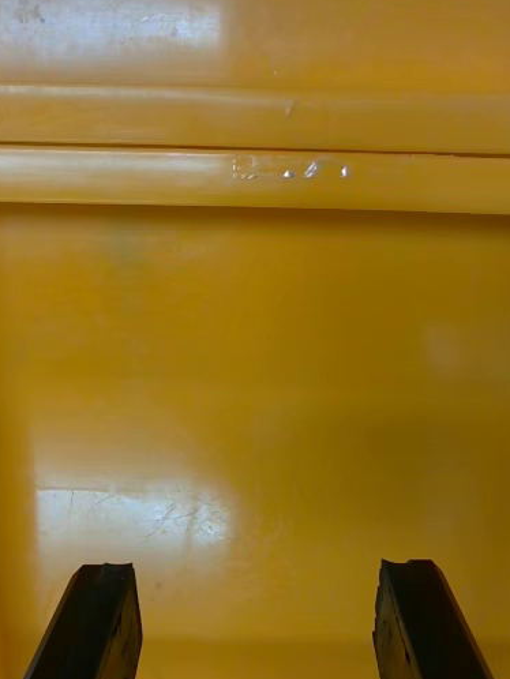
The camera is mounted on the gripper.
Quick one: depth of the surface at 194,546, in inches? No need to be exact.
~10 in

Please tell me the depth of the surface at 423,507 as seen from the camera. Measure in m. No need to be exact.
~0.26 m

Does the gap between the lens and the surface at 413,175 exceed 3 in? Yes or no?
Yes

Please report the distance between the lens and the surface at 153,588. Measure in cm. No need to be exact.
~27 cm

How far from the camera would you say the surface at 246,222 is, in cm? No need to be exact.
~21 cm

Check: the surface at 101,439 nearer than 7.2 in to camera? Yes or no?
No

